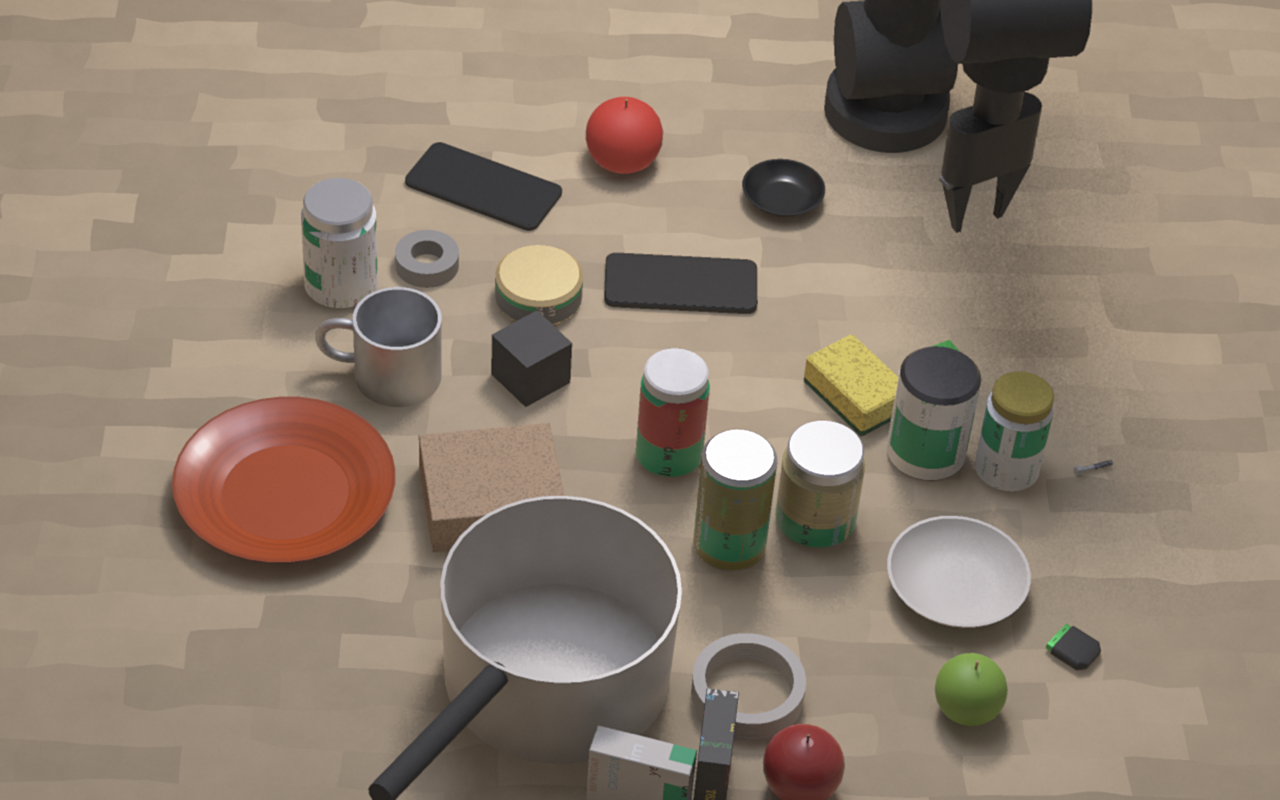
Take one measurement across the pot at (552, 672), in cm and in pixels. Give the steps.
Real size: about 19.7 cm
Edges: (443, 636), (660, 709)
Size in pixels = sqrt((660 - 443)^2 + (709 - 636)^2) = 229 px
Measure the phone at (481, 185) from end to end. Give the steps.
Real size: about 15.1 cm
Edges: (417, 162), (550, 210)
Size in pixels = sqrt((550 - 417)^2 + (210 - 162)^2) = 141 px
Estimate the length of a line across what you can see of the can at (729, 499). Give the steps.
Real size: about 6.5 cm
Edges: (697, 495), (771, 505)
Size in pixels = sqrt((771 - 697)^2 + (505 - 495)^2) = 75 px
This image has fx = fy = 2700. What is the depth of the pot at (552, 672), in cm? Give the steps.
Depth = focal length * real size / size in pixels = 2700 * 19.7 / 229 = 232.3 cm
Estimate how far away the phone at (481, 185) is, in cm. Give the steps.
Depth = focal length * real size / size in pixels = 2700 * 15.1 / 141 = 289.1 cm
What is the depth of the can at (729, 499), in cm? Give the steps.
Depth = focal length * real size / size in pixels = 2700 * 6.5 / 75 = 234.0 cm
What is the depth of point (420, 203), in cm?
272.0
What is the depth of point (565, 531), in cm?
233.5
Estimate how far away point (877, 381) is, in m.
2.533
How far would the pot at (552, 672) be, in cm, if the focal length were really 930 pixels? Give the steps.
Depth = focal length * real size / size in pixels = 930 * 19.7 / 229 = 80.0 cm
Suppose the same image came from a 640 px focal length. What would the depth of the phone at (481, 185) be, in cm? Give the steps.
Depth = focal length * real size / size in pixels = 640 * 15.1 / 141 = 68.5 cm
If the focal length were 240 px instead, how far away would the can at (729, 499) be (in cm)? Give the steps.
Depth = focal length * real size / size in pixels = 240 * 6.5 / 75 = 20.8 cm
